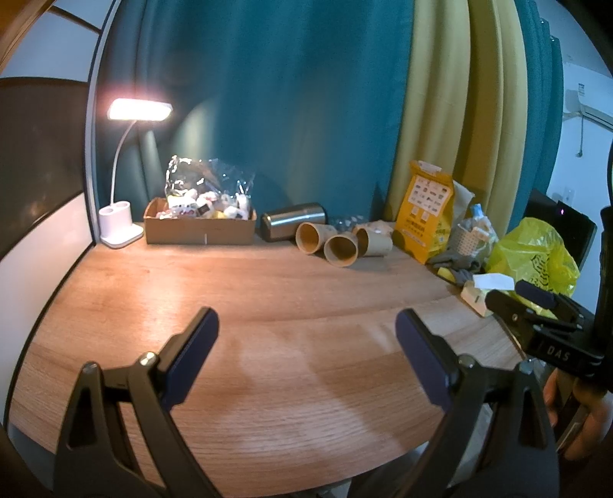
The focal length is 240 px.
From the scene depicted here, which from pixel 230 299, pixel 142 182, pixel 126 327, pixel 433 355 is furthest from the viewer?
pixel 142 182

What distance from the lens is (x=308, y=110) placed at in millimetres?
520

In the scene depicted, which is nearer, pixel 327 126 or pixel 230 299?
pixel 230 299

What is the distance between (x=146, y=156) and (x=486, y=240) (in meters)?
0.868

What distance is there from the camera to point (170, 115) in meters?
0.406

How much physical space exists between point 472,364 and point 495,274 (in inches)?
20.16

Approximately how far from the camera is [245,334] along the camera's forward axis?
306mm

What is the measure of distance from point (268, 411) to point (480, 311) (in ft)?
1.548

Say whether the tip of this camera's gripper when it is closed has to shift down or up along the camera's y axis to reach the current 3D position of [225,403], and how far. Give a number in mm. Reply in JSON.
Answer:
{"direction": "down", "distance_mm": 135}

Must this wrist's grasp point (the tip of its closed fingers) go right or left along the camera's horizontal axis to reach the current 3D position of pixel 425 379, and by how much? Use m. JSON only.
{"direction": "right", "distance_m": 0.050}

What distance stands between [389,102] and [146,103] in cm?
62.2

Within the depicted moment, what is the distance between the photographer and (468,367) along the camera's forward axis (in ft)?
0.208

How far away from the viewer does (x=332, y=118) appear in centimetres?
54.6

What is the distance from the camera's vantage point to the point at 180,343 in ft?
0.263

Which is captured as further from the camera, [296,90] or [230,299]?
[296,90]

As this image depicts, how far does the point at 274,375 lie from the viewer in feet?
0.838

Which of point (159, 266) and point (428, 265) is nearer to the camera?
point (159, 266)

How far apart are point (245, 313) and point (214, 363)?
10.4 cm

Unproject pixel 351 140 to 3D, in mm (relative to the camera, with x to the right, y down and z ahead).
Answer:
(126, -298, 592)

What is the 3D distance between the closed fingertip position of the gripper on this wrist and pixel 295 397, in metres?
0.171

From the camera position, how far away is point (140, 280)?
340 mm

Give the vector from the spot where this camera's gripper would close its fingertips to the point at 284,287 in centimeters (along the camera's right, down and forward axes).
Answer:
(-3.8, 3.6, 28.8)

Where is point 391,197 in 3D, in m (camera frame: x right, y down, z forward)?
(0.287, -0.171, 0.735)

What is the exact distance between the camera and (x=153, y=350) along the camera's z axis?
0.777 feet

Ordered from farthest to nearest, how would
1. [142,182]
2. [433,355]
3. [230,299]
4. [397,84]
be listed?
1. [397,84]
2. [142,182]
3. [230,299]
4. [433,355]

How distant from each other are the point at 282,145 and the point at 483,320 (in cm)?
63.9

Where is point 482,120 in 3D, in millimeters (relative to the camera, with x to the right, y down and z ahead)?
(610, -443, 548)
